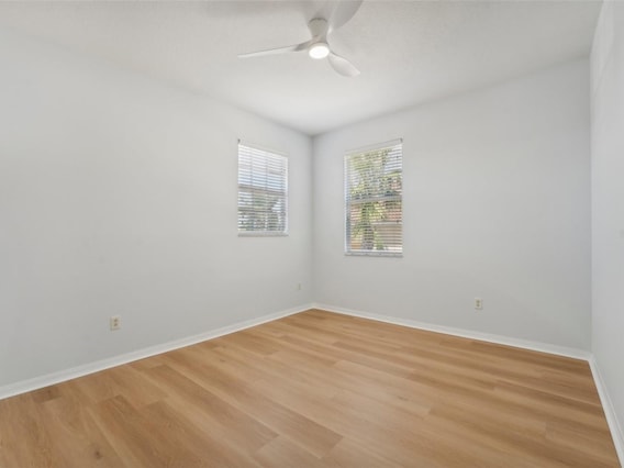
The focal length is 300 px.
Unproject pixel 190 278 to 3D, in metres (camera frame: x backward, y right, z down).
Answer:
(-3.21, -1.32, 0.48)

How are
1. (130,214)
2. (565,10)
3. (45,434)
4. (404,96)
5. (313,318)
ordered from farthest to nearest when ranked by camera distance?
(313,318), (404,96), (130,214), (565,10), (45,434)

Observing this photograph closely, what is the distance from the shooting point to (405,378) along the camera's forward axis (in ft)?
7.69

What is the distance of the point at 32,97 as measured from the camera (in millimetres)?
2245

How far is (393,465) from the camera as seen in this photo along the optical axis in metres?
1.44

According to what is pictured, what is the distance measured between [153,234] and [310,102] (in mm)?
2294

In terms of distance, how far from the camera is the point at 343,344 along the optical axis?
3110 millimetres

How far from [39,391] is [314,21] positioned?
10.9 ft

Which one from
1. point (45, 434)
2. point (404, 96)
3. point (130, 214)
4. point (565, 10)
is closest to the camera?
point (45, 434)

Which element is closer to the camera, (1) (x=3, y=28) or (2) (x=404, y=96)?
(1) (x=3, y=28)

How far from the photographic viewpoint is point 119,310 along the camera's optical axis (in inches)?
105

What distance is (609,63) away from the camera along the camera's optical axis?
1916 millimetres

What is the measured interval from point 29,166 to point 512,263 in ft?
14.2

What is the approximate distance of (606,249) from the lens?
6.66 feet

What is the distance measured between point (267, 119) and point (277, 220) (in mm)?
1393

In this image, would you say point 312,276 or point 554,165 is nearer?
point 554,165

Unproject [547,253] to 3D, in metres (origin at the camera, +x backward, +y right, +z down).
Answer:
(-2.88, 2.24, 0.18)

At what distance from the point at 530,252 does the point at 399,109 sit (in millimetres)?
2201

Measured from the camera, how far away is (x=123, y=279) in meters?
2.71

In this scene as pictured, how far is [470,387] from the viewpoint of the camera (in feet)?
7.19

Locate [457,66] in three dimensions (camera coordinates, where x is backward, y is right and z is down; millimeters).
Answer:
(-2816, 1358, -1569)

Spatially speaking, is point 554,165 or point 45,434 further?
point 554,165

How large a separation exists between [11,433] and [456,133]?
14.5ft
